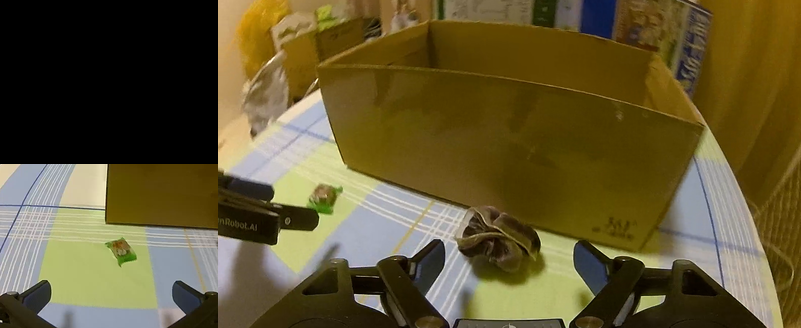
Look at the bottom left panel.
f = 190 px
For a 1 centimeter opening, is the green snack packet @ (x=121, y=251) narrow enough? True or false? False
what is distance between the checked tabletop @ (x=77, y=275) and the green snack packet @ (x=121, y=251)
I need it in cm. 6.5 centimeters
